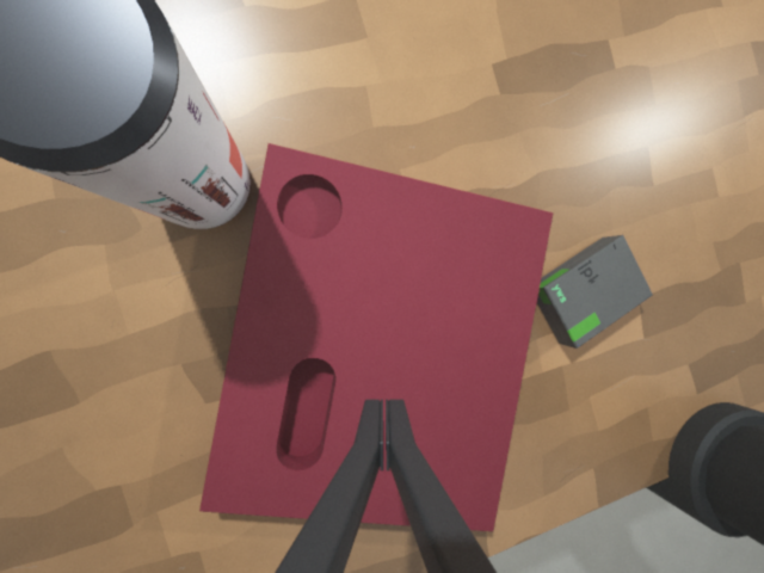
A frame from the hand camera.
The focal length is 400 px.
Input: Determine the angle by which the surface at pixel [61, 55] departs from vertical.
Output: 90°
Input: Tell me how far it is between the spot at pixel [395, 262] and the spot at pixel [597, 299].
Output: 131 mm
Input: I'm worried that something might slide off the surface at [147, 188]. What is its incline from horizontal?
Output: 90°
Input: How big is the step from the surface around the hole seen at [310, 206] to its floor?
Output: 9 mm
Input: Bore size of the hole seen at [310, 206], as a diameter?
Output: 34 mm
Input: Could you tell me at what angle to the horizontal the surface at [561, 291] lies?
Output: 0°
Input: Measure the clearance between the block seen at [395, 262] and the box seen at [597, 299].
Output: 5 mm
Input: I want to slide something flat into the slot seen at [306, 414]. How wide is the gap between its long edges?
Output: 25 mm
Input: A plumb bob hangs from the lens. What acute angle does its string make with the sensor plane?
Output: 79°
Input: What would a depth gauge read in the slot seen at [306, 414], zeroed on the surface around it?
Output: 17 mm
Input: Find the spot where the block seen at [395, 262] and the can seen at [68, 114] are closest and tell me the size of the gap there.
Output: 8 mm
